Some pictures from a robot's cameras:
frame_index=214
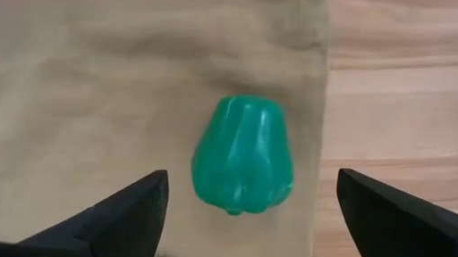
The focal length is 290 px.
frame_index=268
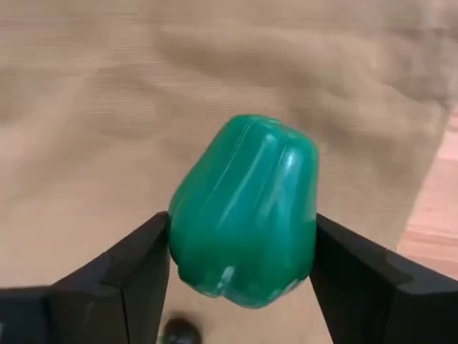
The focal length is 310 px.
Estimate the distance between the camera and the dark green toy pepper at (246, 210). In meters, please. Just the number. 0.084
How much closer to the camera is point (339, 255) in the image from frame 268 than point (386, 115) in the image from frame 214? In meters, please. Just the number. 0.078
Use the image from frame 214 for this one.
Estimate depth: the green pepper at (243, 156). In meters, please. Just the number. 0.131
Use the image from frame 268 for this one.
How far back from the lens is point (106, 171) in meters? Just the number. 0.150
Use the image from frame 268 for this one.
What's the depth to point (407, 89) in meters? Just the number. 0.134
